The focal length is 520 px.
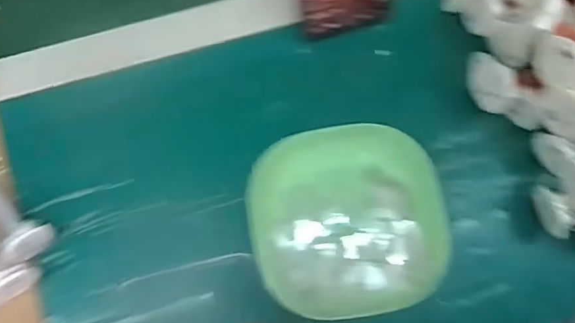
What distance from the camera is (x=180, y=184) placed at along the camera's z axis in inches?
20.86

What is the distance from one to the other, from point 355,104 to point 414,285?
0.581ft

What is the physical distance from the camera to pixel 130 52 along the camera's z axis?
495 millimetres

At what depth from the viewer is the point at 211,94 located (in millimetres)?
520

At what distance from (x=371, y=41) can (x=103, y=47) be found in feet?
0.810

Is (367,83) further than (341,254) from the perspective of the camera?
Yes

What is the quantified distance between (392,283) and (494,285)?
78 mm

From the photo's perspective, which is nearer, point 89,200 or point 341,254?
point 341,254

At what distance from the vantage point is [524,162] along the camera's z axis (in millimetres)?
426

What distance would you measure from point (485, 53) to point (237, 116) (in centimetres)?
23.7

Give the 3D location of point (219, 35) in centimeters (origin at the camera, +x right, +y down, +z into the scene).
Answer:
(-6.7, -12.2, 50.2)

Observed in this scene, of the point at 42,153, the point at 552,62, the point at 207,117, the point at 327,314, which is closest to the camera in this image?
the point at 552,62

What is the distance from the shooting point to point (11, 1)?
1.853 feet

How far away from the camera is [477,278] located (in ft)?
1.316

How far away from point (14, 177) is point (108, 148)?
86 mm

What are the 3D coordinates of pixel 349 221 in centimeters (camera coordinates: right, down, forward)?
(4.8, 4.7, 41.6)

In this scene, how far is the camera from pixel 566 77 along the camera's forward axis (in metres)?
0.365

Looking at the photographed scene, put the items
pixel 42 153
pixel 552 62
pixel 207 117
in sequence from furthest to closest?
pixel 207 117 → pixel 42 153 → pixel 552 62

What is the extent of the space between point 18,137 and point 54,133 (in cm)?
3.0

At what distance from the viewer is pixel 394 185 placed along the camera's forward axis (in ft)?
1.346

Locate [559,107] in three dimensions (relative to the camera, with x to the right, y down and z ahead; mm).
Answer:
(194, -39, 378)

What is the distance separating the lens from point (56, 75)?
0.473 meters

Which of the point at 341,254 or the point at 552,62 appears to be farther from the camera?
the point at 341,254
